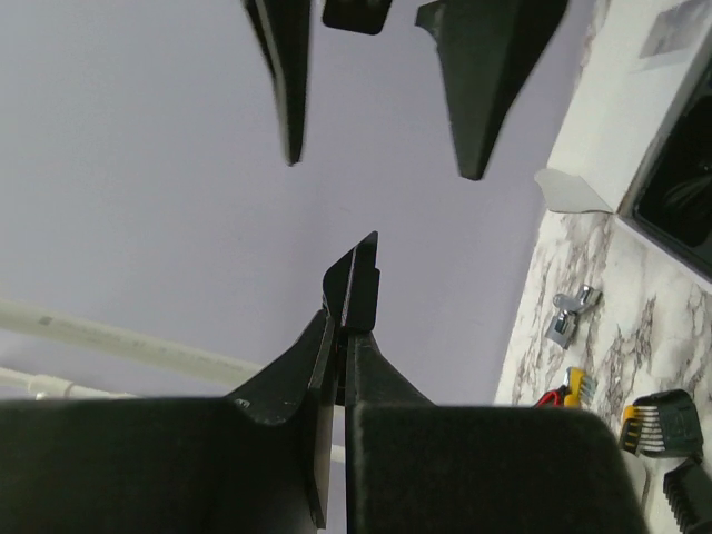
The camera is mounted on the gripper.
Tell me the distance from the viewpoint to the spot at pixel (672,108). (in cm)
35.6 cm

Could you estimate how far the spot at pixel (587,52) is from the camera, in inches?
28.0 in

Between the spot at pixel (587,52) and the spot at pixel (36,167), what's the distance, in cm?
94.2 cm

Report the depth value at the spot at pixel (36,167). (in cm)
72.7 cm

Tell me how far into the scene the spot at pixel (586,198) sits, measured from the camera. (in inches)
18.0 in

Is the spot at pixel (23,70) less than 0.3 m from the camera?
no

